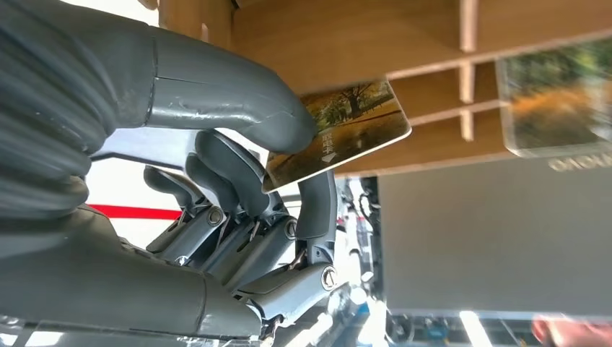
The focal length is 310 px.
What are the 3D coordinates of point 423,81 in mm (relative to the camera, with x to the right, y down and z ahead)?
(51, -41, 133)

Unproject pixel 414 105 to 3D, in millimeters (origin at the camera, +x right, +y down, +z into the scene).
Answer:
(46, -30, 130)

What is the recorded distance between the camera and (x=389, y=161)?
0.154 metres

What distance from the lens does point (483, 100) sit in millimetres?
120

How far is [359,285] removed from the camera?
1.808 meters

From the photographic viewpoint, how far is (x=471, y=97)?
0.120 metres

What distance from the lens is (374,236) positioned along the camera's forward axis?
1.866m

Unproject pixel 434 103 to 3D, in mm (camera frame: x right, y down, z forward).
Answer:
(53, -31, 127)

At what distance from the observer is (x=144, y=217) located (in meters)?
1.086

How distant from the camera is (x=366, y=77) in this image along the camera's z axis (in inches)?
4.54

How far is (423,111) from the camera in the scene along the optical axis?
12.8cm

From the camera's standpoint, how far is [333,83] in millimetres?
120
